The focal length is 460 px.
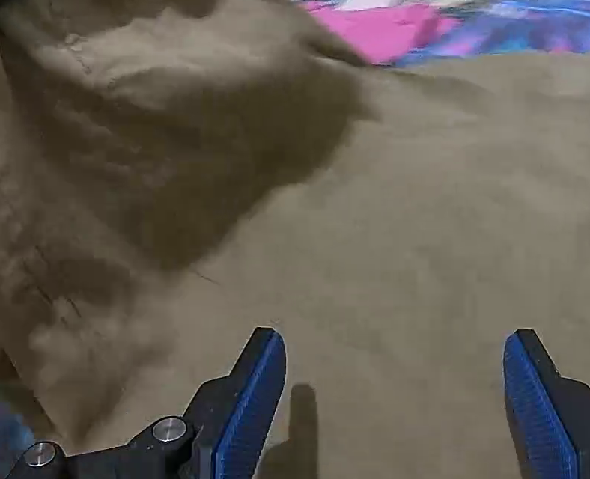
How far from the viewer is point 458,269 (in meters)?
0.160

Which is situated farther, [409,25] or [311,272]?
[409,25]

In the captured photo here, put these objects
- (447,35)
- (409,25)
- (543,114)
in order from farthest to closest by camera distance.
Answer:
(409,25) → (447,35) → (543,114)

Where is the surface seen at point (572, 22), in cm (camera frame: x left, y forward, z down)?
(-21.1, 28.8, -17.5)

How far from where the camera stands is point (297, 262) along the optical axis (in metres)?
0.182

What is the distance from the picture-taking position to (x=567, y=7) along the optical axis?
29.6 cm

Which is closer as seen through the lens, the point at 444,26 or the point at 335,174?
the point at 335,174

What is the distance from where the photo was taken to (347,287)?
16.8 cm

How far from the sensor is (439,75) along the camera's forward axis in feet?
0.871

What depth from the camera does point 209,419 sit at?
0.271 feet

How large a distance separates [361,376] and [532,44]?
0.292 meters

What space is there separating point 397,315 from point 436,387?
30 millimetres

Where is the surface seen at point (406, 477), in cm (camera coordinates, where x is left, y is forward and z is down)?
(-3.0, 12.0, 7.0)

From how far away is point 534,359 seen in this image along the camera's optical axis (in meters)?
0.090

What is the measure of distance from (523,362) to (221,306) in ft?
0.366

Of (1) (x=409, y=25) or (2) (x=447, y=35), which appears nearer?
(2) (x=447, y=35)

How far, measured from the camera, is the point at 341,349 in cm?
15.2

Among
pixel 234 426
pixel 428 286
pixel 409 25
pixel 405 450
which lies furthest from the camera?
pixel 409 25

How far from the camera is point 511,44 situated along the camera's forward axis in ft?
1.012

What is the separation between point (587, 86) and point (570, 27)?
0.108 metres

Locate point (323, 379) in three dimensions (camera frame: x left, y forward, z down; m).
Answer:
(-0.008, 0.146, 0.046)

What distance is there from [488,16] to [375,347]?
0.327m

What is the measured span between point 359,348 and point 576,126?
15.9 centimetres
